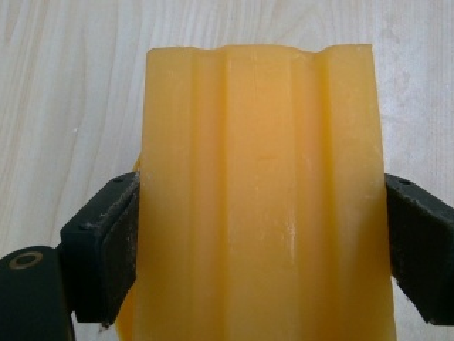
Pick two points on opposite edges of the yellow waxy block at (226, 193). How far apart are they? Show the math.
Real size ≈ 6.5 cm
Endpoints: (141, 193), (385, 193)
Size in the image = 385 − 141 = 244 px
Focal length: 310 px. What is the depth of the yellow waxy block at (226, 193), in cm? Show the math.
Depth = focal length × real size ÷ size in the image = 310 × 6.5 ÷ 244 = 8.3 cm
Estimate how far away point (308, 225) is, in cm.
7.9
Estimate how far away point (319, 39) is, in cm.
18.6
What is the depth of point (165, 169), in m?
0.082
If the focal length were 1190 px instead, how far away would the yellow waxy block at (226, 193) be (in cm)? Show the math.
Depth = focal length × real size ÷ size in the image = 1190 × 6.5 ÷ 244 = 31.7 cm
